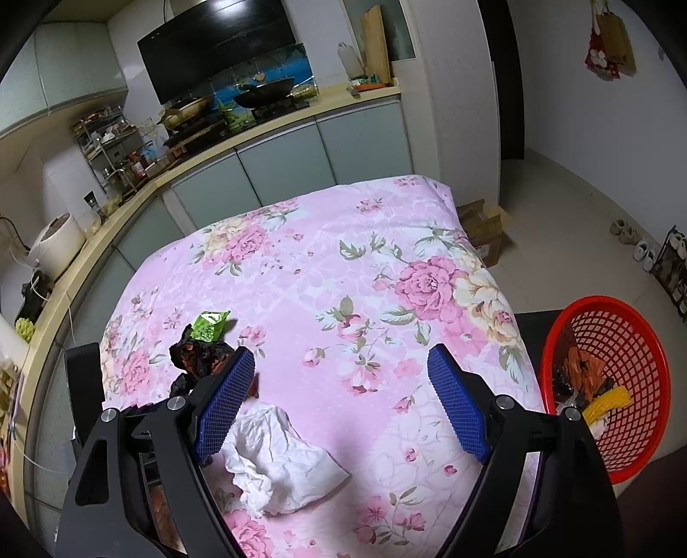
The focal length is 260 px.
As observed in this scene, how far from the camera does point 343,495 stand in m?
0.15

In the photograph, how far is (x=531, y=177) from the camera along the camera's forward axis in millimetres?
1514

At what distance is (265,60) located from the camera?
1.08m

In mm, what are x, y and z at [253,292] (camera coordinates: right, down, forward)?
(-113, 13, 328)

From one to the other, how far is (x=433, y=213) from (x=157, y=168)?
4.826ft

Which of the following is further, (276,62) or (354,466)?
(276,62)

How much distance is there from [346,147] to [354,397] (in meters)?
1.09

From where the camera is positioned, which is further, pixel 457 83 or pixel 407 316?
pixel 457 83

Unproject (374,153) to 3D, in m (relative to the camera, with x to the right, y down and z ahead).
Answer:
(0.149, -0.581, 1.097)

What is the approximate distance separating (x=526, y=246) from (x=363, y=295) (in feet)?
4.11

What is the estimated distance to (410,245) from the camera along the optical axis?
0.31 metres

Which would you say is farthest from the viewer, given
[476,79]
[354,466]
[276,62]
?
[276,62]

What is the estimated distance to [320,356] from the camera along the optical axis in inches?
9.45

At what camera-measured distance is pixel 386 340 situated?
232mm

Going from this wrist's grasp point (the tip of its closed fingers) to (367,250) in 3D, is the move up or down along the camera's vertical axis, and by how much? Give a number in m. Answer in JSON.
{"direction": "up", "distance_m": 0.076}

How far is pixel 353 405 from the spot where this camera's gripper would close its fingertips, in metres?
0.10

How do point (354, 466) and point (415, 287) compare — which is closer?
point (354, 466)

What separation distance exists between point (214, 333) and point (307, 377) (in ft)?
0.41

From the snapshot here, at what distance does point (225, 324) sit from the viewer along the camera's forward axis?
0.30m

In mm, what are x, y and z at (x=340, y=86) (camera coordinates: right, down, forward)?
(-6, -1151, 1253)

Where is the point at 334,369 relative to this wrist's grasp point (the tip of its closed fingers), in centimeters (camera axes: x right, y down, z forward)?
(-0.7, 4.2, 9.8)

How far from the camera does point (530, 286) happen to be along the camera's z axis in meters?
0.95

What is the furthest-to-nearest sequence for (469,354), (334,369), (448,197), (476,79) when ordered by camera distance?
1. (476,79)
2. (448,197)
3. (334,369)
4. (469,354)

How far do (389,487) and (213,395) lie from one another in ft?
0.48

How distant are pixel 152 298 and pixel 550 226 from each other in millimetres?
1738

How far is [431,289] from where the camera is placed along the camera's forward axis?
254mm

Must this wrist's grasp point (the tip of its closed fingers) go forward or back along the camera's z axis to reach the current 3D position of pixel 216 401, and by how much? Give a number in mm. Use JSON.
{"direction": "back", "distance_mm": 53}
